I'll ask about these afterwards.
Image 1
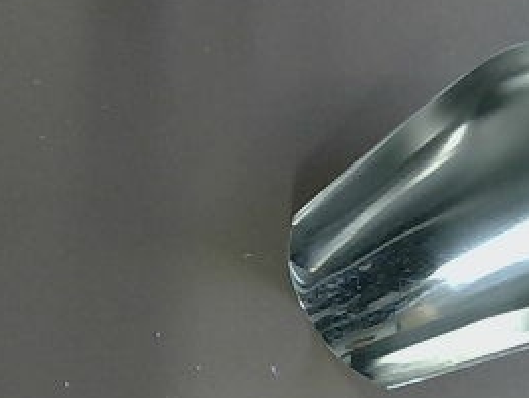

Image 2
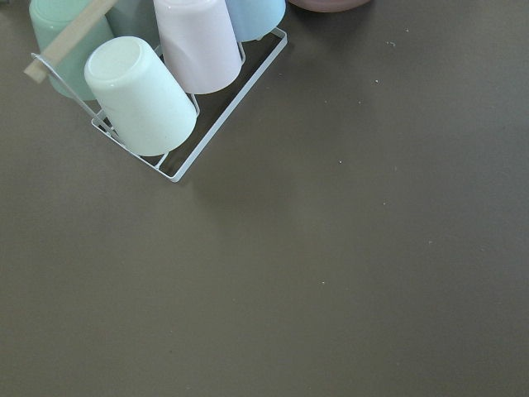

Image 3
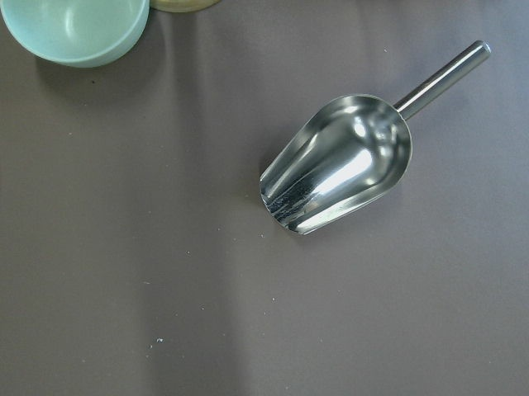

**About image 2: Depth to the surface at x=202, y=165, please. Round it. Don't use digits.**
Forty-four centimetres.

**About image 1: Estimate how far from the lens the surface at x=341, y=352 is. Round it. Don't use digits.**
Thirty-three centimetres.

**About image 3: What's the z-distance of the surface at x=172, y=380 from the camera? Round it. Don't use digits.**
Thirty-eight centimetres.

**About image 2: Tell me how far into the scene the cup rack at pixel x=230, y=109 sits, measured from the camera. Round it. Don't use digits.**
Forty-five centimetres.

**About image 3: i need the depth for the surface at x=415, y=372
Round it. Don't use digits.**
Thirty-seven centimetres.

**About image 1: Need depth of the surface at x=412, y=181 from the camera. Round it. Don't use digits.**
Thirty-two centimetres.

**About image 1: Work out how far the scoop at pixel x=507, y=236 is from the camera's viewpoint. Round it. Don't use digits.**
Thirty-two centimetres.

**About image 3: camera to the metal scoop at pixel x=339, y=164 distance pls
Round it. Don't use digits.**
Thirty-six centimetres.

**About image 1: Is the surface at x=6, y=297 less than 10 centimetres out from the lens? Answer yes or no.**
No.

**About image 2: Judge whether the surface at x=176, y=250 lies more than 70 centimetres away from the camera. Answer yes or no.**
No.

